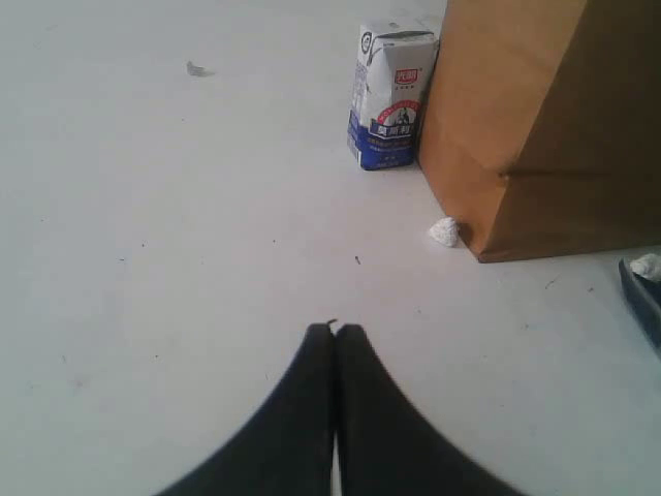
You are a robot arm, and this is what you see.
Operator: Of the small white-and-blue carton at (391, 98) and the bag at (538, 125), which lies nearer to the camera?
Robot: bag
